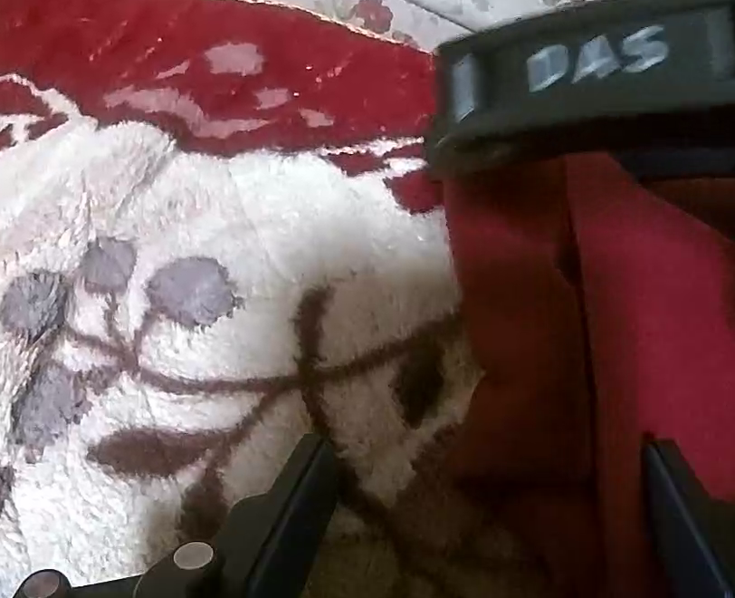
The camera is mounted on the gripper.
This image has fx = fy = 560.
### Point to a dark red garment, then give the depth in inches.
column 674, row 375, 4.5in

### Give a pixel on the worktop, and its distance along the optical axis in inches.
not found

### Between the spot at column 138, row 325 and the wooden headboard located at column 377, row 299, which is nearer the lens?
no wooden headboard in view

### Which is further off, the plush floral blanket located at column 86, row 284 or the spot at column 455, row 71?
the plush floral blanket located at column 86, row 284

